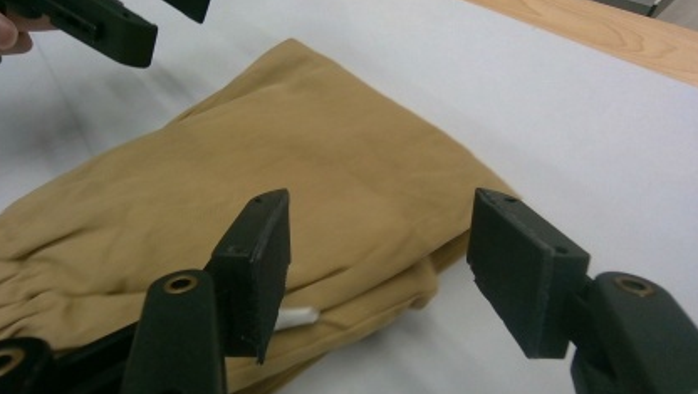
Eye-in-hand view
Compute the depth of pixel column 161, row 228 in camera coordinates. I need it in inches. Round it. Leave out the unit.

7

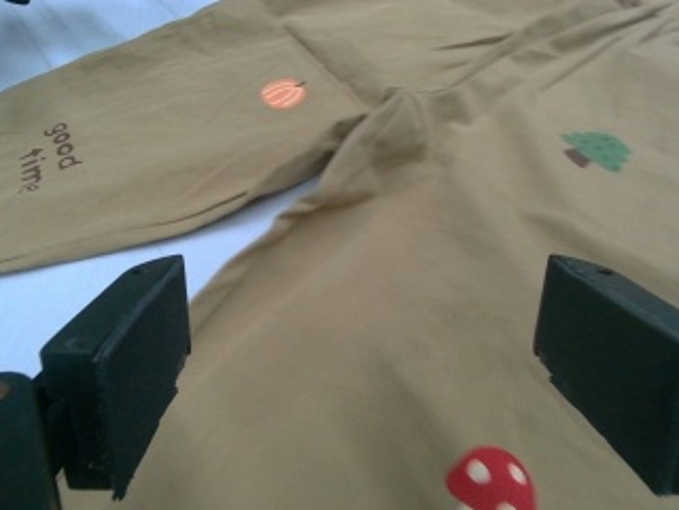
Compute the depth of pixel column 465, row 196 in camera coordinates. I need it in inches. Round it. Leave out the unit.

8

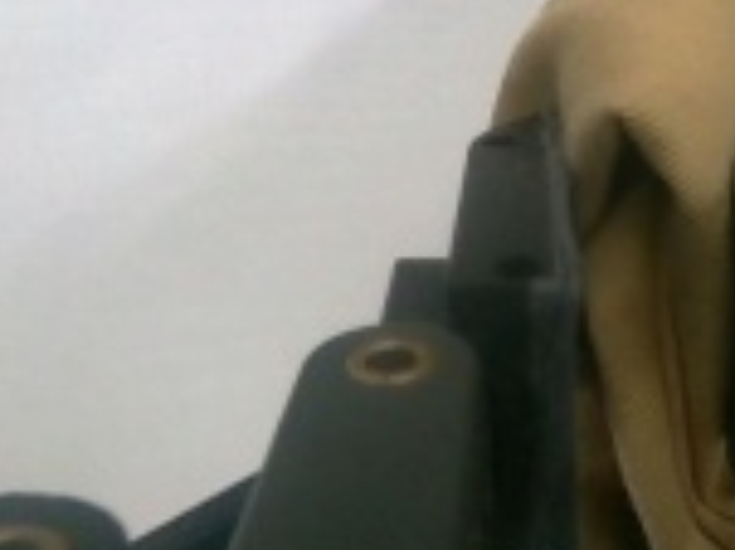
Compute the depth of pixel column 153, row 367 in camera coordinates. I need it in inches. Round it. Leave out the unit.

7

